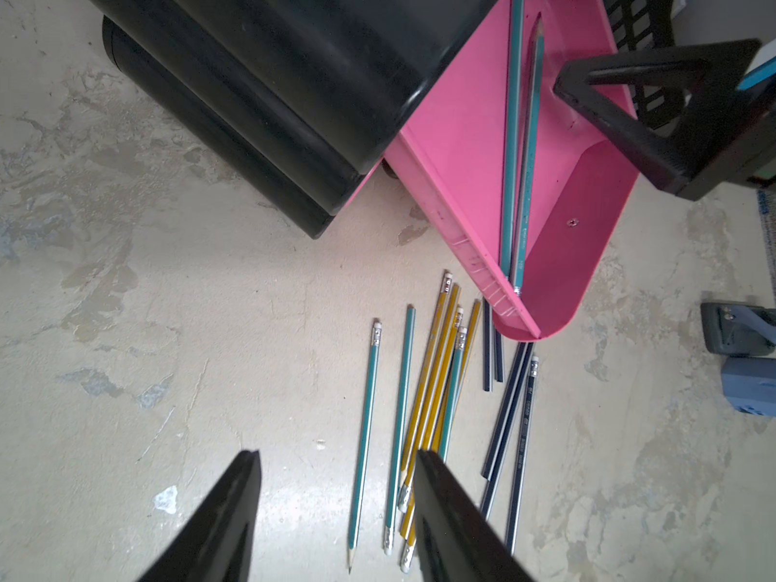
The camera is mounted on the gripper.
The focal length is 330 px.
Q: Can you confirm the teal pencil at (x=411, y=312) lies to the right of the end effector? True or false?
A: true
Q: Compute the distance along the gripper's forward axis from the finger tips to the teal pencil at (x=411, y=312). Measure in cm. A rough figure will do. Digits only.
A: 19
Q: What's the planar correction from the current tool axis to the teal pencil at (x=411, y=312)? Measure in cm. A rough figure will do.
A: 6 right, then 7 down
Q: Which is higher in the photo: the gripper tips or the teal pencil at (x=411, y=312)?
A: the teal pencil at (x=411, y=312)
